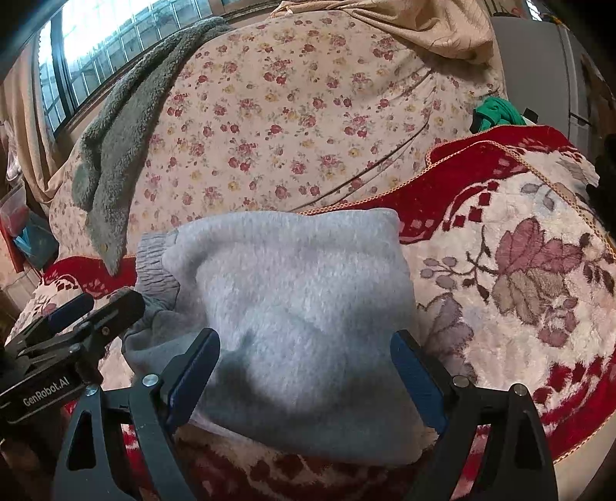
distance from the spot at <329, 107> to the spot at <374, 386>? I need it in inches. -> They're about 20.7 in apart.
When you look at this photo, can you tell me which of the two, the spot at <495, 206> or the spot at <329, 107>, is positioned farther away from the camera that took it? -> the spot at <329, 107>
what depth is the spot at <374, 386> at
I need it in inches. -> 4.7 in.
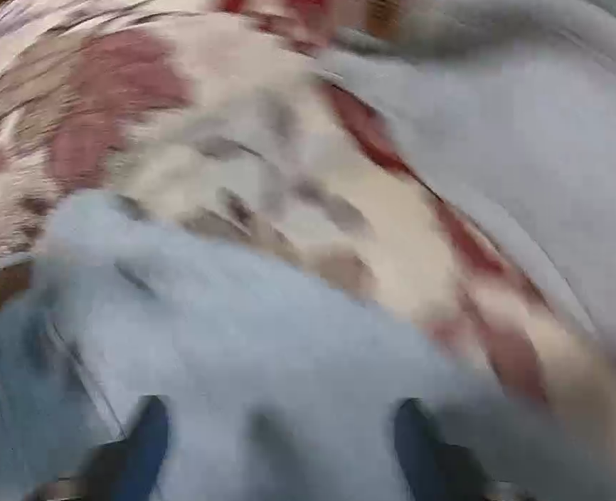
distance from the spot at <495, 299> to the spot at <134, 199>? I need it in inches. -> They're about 8.3 in apart.
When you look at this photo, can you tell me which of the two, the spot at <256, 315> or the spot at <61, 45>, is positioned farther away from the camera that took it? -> the spot at <61, 45>
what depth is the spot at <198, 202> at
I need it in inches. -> 10.0 in.
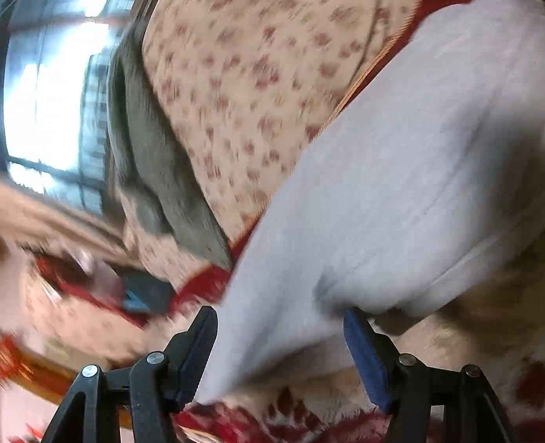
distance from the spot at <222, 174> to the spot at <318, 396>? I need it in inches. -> They're about 19.1 in apart.
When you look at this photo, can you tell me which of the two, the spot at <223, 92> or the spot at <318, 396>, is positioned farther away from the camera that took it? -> the spot at <223, 92>
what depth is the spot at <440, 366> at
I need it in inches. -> 3.8 in.
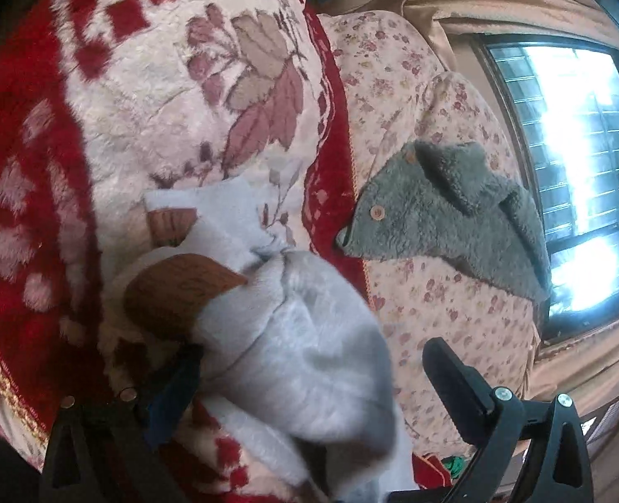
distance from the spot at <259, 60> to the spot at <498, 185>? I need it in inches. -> They're about 19.6 in apart.
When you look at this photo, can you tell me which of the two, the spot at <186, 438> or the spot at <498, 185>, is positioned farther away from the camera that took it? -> the spot at <498, 185>
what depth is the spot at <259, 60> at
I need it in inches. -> 6.0 in.
